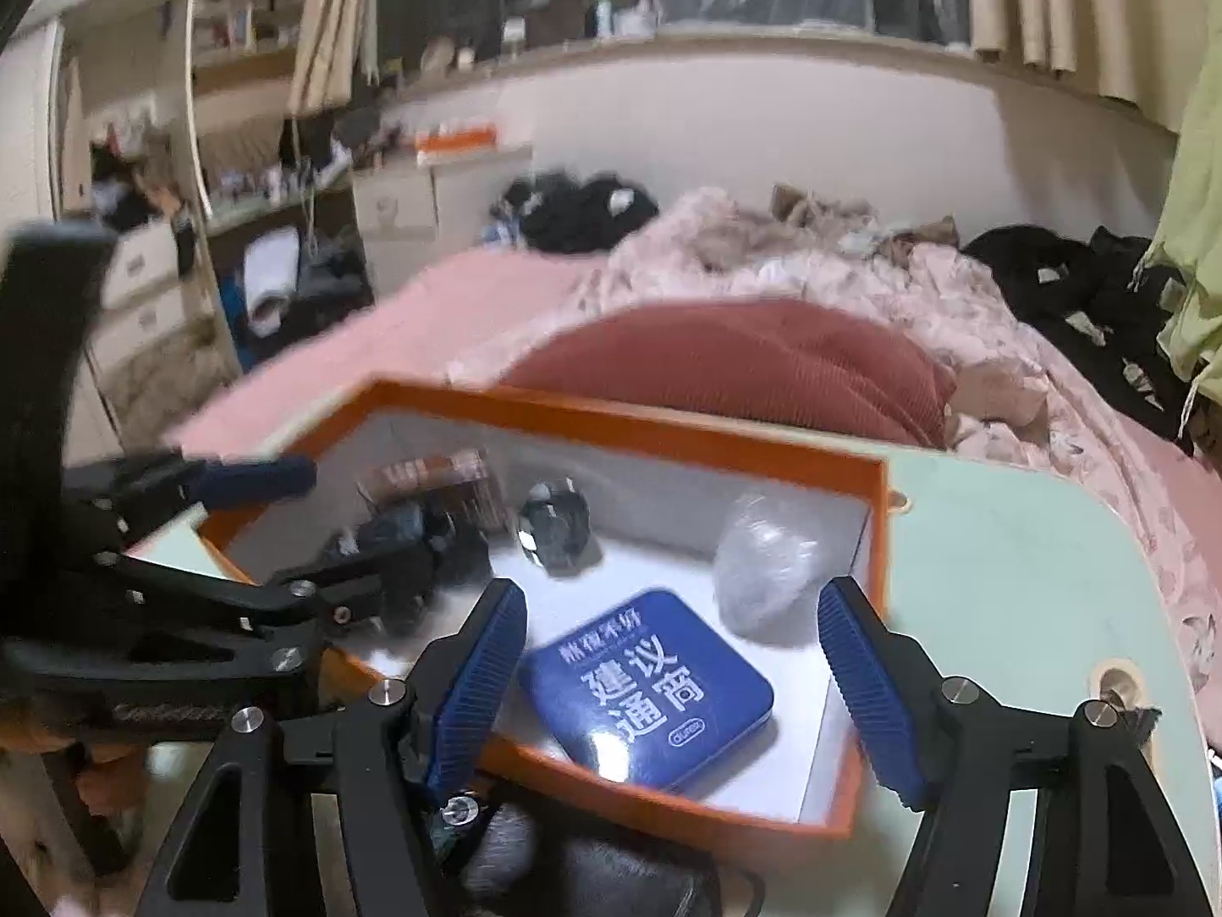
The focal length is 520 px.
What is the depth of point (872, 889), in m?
0.11
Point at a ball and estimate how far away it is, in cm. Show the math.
Pixel: (558, 524)
Edges: (545, 482), (563, 578)
Apparent size = √((563 - 545)² + (578 - 482)²) = 98 px
Actual size ≈ 4.2 cm
Depth = focal length × actual size / apparent size = 520 × 4.2 / 98 = 22.3 cm
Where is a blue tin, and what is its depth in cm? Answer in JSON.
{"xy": [646, 689], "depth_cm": 14.5}
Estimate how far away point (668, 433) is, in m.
0.20
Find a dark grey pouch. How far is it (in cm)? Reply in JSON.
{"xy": [587, 884], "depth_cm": 10.7}
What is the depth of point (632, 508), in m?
0.22
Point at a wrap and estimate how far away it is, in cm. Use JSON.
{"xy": [765, 571], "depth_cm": 18.1}
